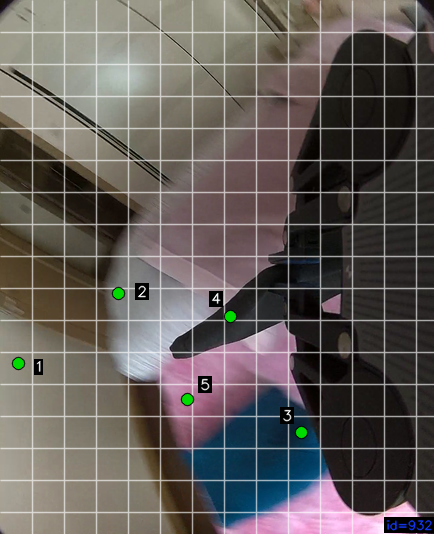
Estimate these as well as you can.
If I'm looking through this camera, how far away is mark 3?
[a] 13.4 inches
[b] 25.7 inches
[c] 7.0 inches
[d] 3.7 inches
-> a
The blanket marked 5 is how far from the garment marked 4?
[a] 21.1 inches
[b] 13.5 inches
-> a
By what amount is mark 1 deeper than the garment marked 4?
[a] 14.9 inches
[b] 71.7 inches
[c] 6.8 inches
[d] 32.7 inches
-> d
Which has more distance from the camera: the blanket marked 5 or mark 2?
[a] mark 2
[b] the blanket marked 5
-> a
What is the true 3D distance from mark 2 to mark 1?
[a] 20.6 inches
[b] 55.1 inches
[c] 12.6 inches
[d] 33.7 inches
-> d
